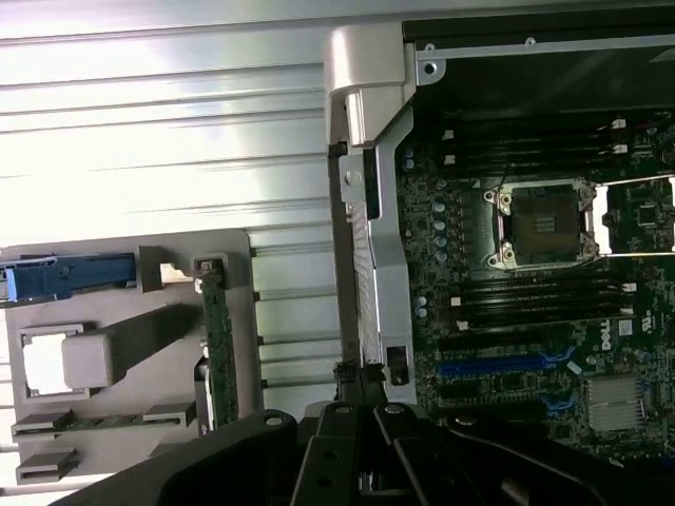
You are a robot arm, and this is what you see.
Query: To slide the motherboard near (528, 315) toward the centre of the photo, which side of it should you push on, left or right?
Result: right
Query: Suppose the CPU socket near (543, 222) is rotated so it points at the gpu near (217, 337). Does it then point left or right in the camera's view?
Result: left
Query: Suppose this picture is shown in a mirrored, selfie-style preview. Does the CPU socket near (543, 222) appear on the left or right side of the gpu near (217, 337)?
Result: left
